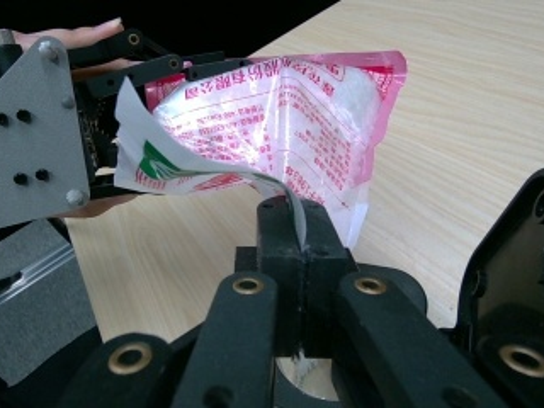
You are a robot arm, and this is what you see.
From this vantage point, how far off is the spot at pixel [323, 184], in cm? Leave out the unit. 16.0
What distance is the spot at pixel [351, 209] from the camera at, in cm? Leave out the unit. 16.3
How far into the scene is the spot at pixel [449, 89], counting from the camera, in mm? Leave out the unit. 372
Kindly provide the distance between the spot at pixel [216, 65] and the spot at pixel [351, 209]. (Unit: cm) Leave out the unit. 10.2
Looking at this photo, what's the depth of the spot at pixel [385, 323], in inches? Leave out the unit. 2.5
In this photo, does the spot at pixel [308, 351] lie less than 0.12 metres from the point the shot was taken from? Yes.
